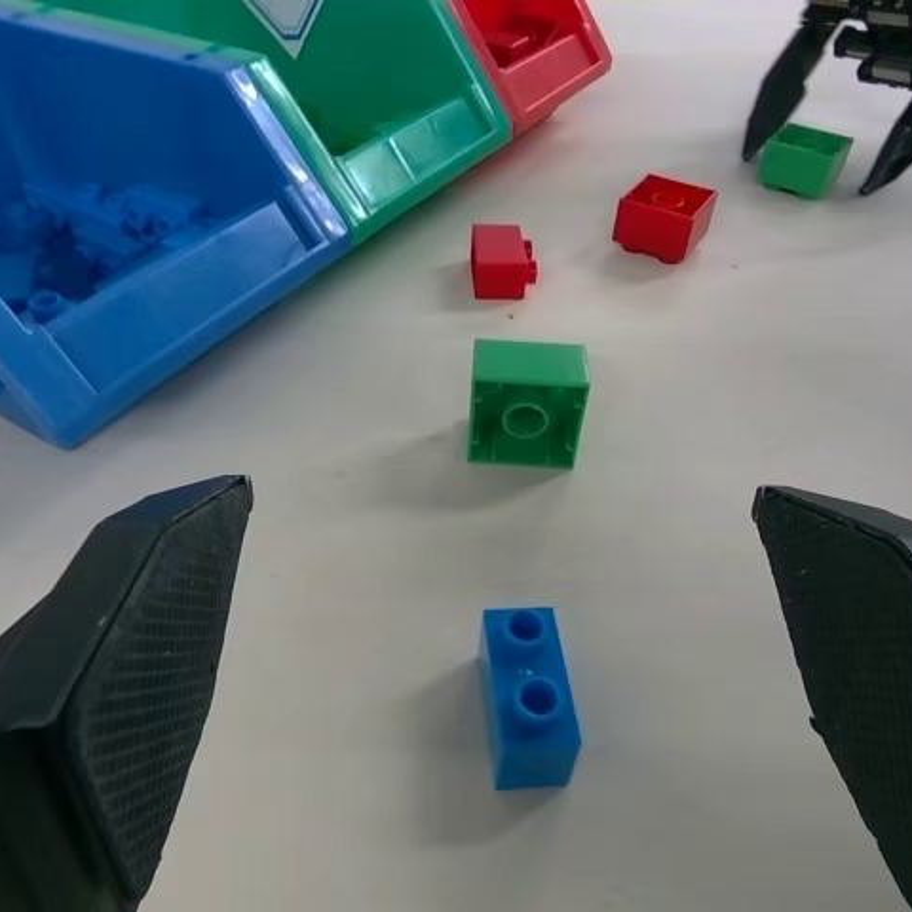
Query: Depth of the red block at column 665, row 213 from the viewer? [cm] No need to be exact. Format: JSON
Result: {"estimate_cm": 29}
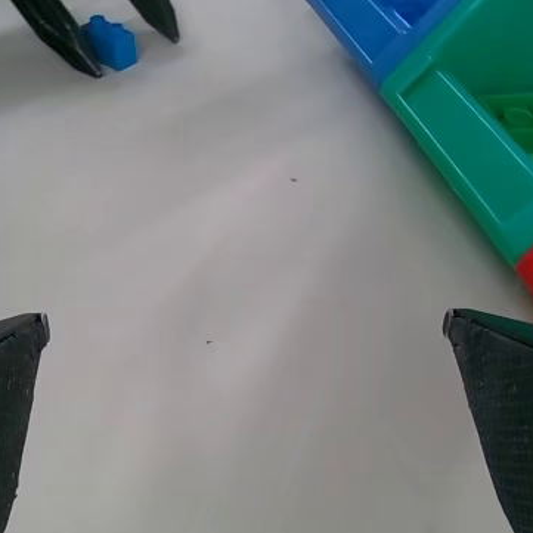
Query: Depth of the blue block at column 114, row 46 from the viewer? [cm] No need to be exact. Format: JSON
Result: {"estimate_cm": 34}
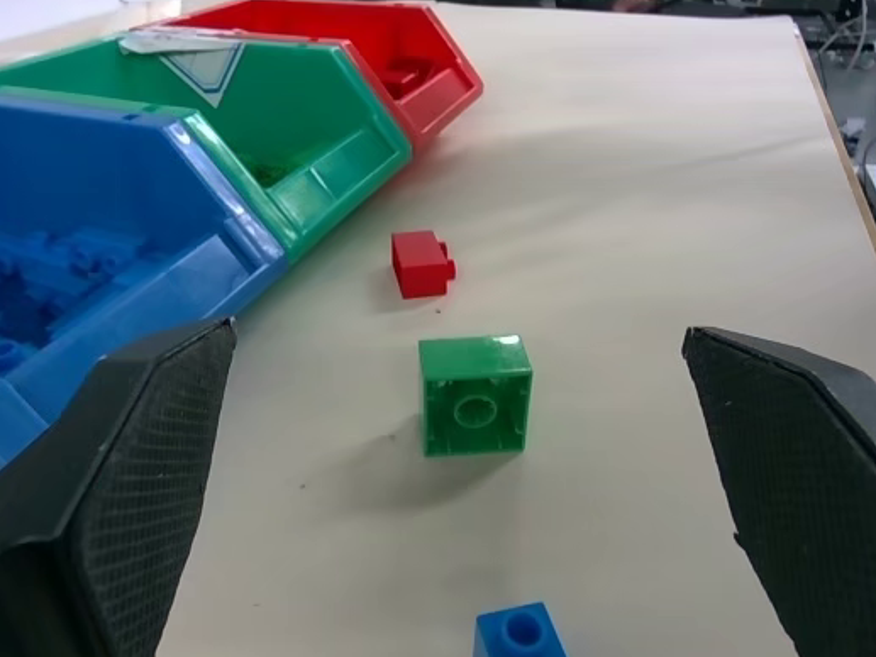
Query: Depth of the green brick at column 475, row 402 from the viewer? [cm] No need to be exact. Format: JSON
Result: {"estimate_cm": 20}
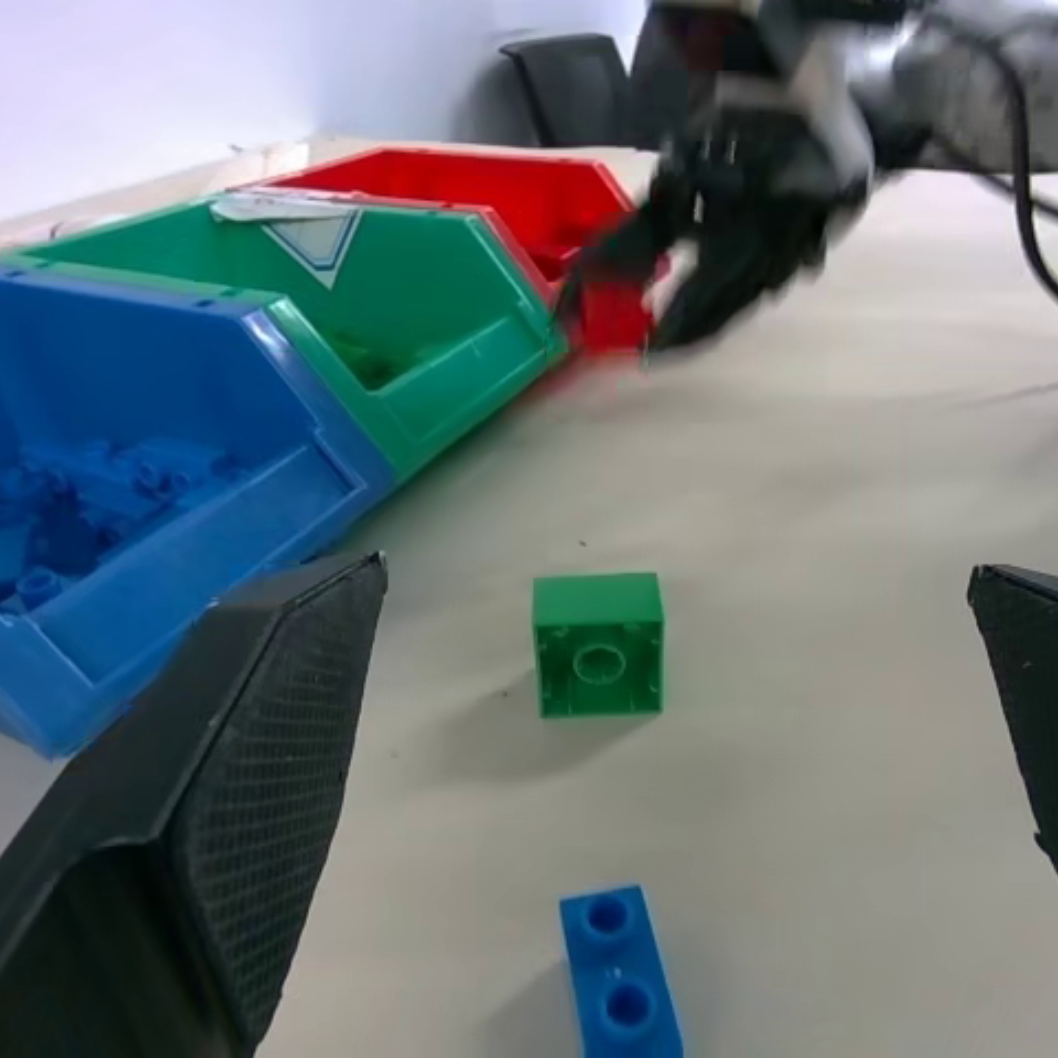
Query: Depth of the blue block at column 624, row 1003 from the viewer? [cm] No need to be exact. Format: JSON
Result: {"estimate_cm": 14}
